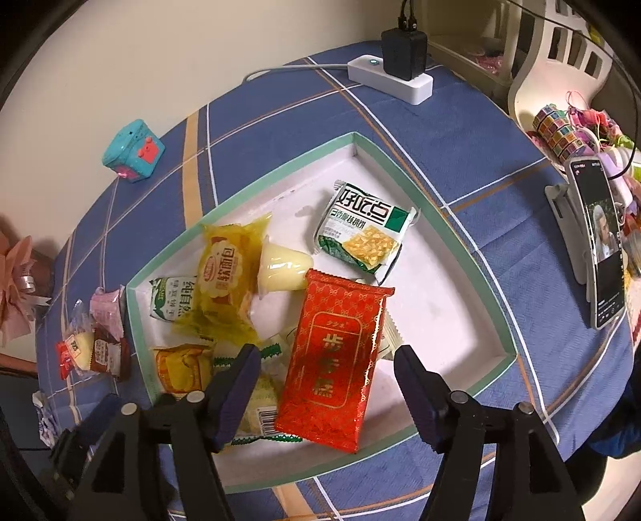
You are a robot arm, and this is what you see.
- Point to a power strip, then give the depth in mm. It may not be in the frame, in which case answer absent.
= (391,78), 216 millimetres
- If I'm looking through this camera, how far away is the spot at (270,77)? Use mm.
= 304
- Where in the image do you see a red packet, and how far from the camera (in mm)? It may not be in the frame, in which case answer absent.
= (335,361), 145 millimetres
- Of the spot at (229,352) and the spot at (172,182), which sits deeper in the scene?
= spot at (172,182)
